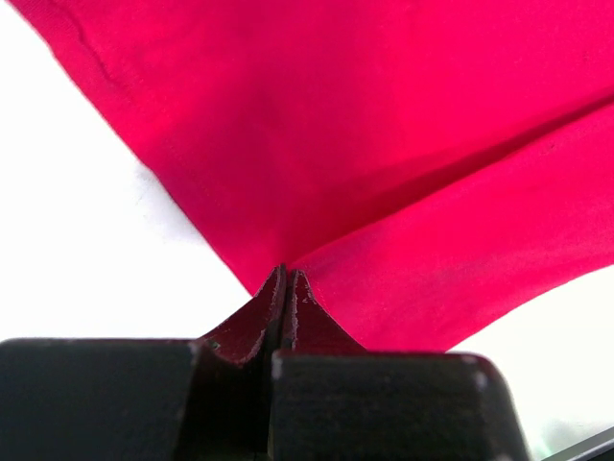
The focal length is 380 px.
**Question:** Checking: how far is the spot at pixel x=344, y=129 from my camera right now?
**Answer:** It's roughly 0.162 m from the lens.

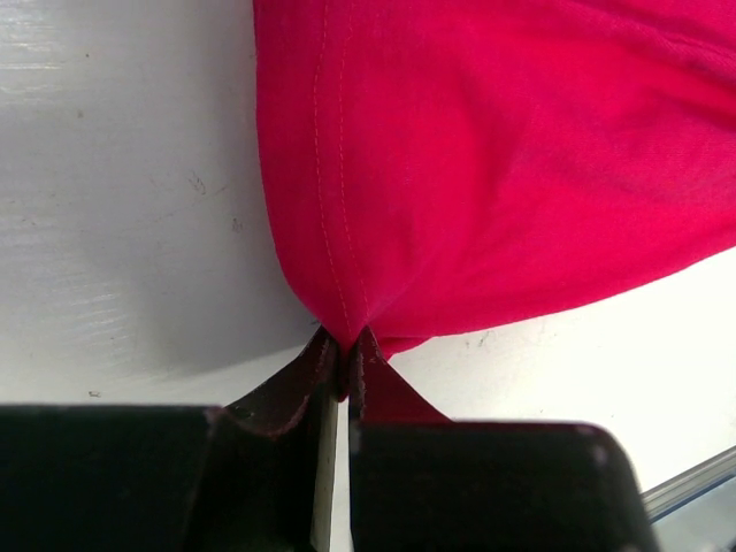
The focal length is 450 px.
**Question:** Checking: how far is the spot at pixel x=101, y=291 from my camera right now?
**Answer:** It's roughly 0.114 m from the lens.

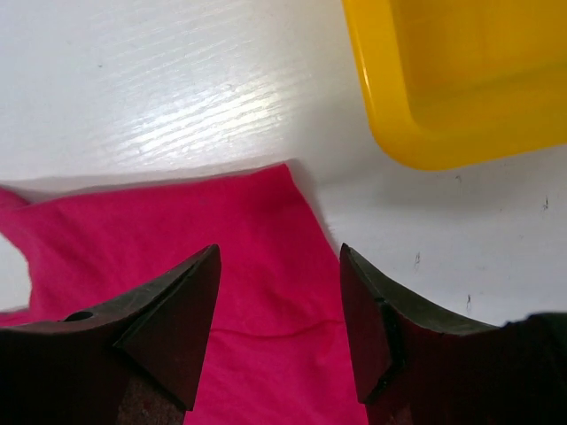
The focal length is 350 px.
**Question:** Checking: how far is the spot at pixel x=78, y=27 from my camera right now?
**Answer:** It's roughly 0.164 m from the lens.

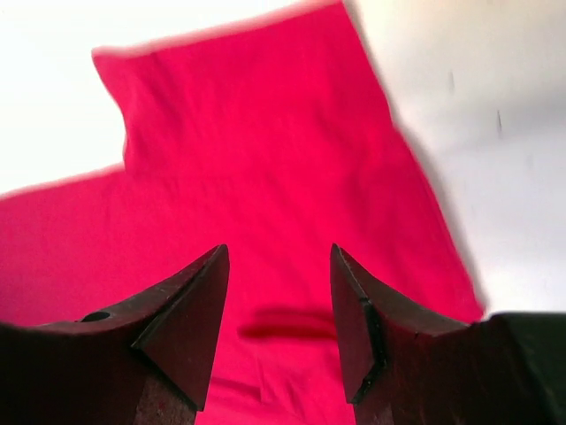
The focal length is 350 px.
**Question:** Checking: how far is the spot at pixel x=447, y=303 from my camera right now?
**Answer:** It's roughly 0.244 m from the lens.

